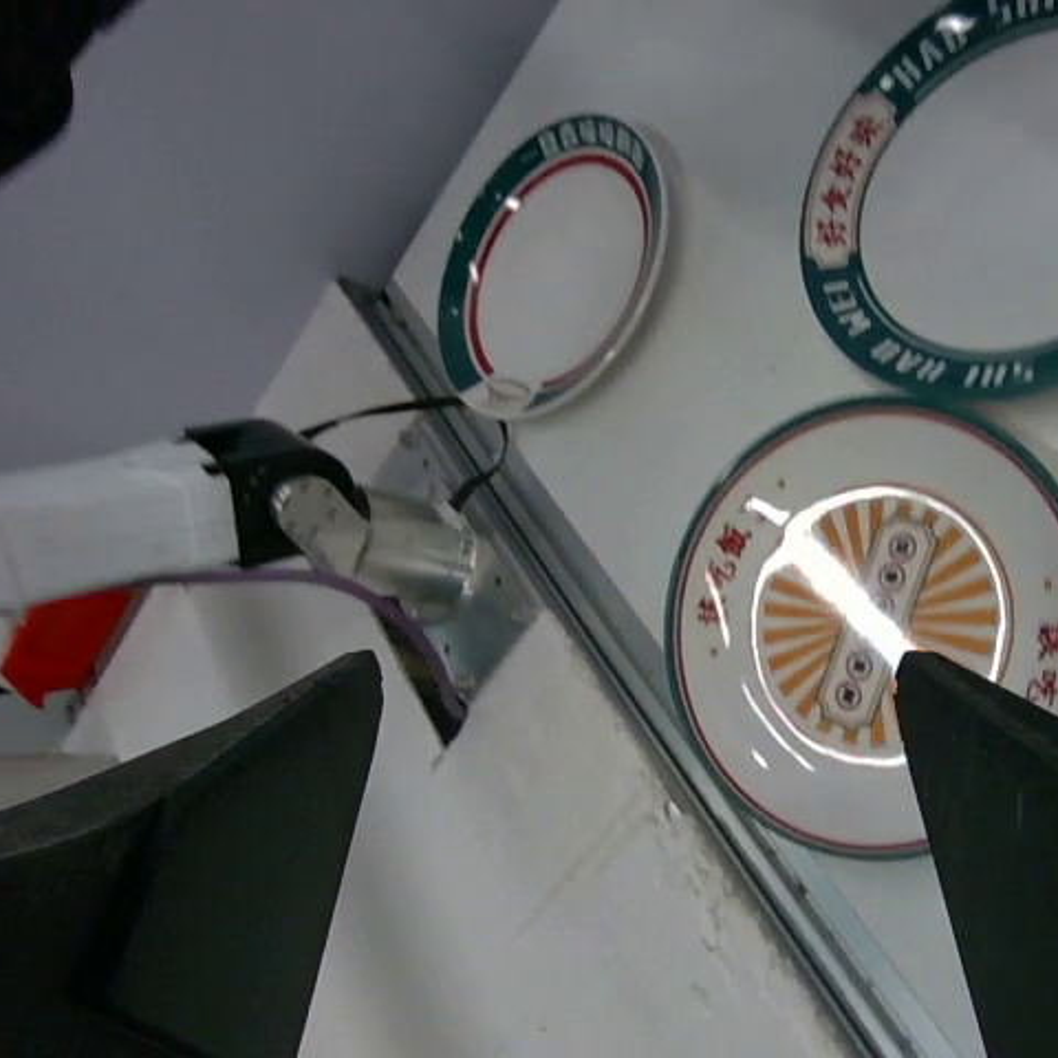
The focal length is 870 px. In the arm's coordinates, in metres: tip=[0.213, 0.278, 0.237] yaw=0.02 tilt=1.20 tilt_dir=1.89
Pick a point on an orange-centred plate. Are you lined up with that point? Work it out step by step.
Orange-centred plate: pixel (880, 616)
Spot straight below the gripper: (1030, 718)
Gap right in the picture: about -0.057 m
Gap up in the picture: about 0.047 m
Picture right, in the arm's axes = (cos(yaw), sin(yaw)) = (cos(0.02), sin(0.02)) = (1.000, 0.020)
Picture up, in the arm's axes = (-sin(yaw), cos(yaw)) = (-0.020, 1.000)
Move = gap right * picture right + gap up * picture up = -0.057 * (1.000, 0.020) + 0.047 * (-0.020, 1.000) = (-0.058, 0.046) m
Target = tip + move = (0.213, 0.278) + (-0.058, 0.046) = (0.155, 0.324) m
Distance to move = sqrt((-0.058)^2 + 0.046^2) = 0.074 m
Lined up (within 0.02 m)? 0.074 >= 0.02, so no
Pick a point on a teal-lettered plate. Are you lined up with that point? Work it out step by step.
Teal-lettered plate: pixel (1054, 186)
Spot straight below the gripper: (1030, 718)
Gap right in the picture: about 0.039 m
Gap up in the picture: about 0.220 m
Picture right, in the arm's axes = (cos(yaw), sin(yaw)) = (cos(0.02), sin(0.02)) = (1.000, 0.020)
Picture up, in the arm's axes = (-sin(yaw), cos(yaw)) = (-0.020, 1.000)
Move = gap right * picture right + gap up * picture up = 0.039 * (1.000, 0.020) + 0.220 * (-0.020, 1.000) = (0.035, 0.221) m
Target = tip + move = (0.213, 0.278) + (0.035, 0.221) = (0.248, 0.499) m
Distance to move = sqrt(0.035^2 + 0.221^2) = 0.224 m
Lined up (within 0.02 m)? 0.224 >= 0.02, so no
